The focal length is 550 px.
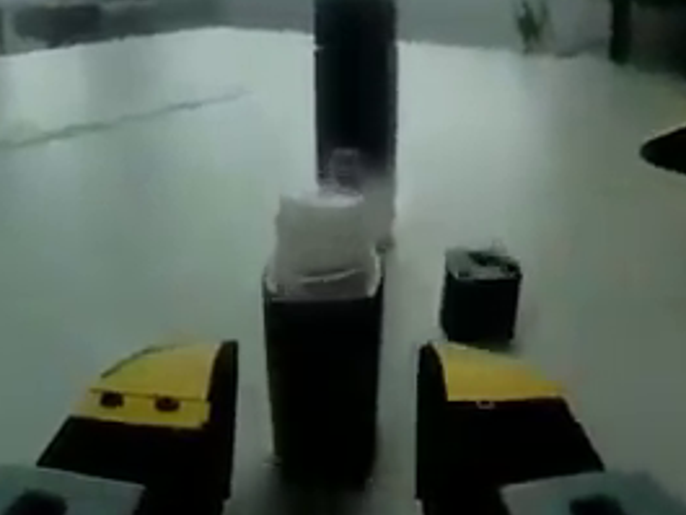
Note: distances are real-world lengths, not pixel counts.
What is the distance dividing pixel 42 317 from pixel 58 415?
0.184 ft

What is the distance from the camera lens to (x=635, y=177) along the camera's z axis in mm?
313

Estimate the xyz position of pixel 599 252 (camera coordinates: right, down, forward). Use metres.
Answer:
(0.116, 0.003, 0.234)

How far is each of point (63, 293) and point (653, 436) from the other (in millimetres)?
211

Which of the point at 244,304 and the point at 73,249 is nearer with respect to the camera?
the point at 244,304

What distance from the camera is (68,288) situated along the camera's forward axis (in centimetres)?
20.5

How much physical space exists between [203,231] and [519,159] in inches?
8.34

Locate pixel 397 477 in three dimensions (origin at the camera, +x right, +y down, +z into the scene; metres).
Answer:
(0.014, 0.057, 0.134)

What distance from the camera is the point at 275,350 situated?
0.113m

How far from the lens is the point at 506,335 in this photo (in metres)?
0.184

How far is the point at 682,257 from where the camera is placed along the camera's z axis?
0.727ft

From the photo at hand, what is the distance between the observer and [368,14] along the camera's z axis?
0.640 feet

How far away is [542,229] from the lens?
25.8 centimetres

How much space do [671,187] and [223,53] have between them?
672 mm

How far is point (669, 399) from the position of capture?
14.7 centimetres

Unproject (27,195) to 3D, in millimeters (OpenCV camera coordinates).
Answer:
(-185, -28, 287)

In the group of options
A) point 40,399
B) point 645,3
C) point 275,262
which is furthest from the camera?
point 645,3

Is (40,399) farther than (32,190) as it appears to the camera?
No

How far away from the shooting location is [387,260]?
23.6cm

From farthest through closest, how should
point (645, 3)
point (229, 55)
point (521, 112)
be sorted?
point (645, 3) > point (229, 55) > point (521, 112)

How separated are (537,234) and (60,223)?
234 mm

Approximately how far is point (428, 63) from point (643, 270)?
547 mm

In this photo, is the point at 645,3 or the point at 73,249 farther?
the point at 645,3
